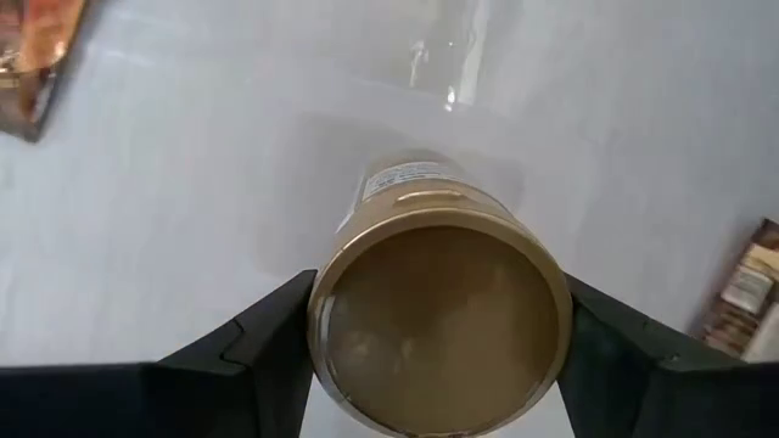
How far from the tips of my gripper is the tan lid at <438, 329>?
Answer: 2.0 centimetres.
